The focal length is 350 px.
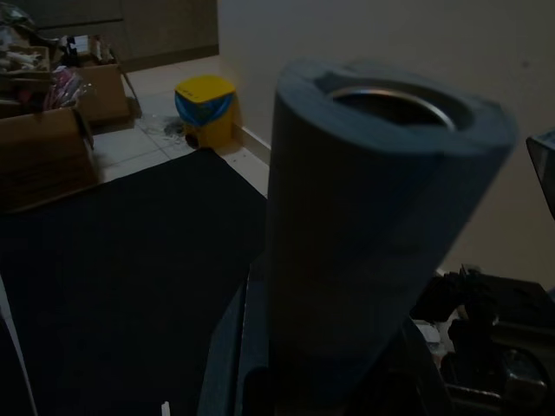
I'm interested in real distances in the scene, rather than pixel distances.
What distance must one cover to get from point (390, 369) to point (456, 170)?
39 mm

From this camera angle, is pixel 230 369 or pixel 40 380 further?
pixel 40 380

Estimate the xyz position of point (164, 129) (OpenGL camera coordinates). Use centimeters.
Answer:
(-52.9, 35.2, -158.7)

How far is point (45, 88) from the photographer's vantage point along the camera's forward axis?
115.0 centimetres

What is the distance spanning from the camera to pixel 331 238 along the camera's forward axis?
0.06 m

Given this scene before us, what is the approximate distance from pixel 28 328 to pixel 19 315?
48 mm

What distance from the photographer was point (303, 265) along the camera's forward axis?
0.06 metres

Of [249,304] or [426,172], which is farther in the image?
[249,304]

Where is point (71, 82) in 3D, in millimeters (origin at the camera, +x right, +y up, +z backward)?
(-725, 431, -1205)

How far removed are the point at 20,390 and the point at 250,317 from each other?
0.97 metres

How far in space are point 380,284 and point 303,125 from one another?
30 mm

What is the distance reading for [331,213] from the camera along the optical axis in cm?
5.3

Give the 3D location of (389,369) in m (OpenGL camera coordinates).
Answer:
(0.020, -0.030, -0.066)

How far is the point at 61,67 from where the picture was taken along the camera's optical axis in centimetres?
121.8

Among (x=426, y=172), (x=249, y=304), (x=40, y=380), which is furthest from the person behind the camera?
(x=40, y=380)

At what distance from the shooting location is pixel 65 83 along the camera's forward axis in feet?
3.92

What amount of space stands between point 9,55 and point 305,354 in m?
1.49

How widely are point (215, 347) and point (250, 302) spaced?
11mm

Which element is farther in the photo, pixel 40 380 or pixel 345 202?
pixel 40 380

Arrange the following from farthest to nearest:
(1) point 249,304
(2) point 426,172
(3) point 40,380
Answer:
1. (3) point 40,380
2. (1) point 249,304
3. (2) point 426,172

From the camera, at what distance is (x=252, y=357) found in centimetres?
6.4

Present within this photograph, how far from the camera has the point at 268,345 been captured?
0.07m

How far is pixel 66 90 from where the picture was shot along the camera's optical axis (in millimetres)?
1187
